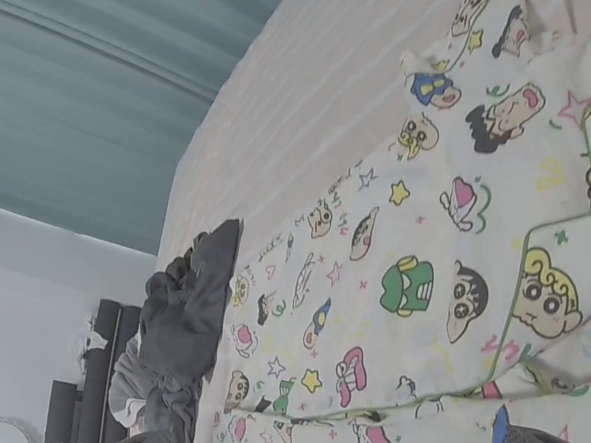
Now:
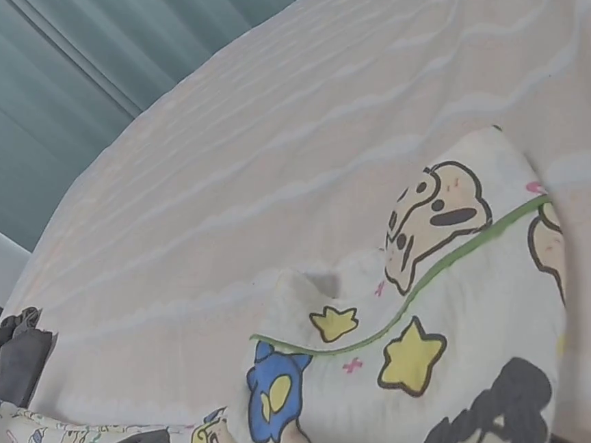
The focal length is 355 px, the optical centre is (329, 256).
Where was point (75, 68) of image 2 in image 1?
[145, 74]
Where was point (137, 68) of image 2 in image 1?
[199, 56]
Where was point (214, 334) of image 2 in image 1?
[385, 110]
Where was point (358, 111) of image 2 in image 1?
out of view
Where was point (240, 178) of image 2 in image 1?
[359, 55]
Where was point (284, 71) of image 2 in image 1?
out of view
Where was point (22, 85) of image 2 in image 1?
[102, 105]
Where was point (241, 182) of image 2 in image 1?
[361, 55]
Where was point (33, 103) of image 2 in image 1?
[117, 118]
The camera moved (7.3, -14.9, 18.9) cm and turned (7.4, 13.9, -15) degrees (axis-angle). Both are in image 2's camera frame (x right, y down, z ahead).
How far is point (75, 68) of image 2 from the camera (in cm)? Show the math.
In image 1: (145, 74)
Lens distortion: too large to triangulate
Depth ≈ 119.6 cm
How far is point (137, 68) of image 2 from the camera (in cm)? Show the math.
In image 1: (199, 56)
Lens distortion: too large to triangulate
Depth ≈ 123.9 cm
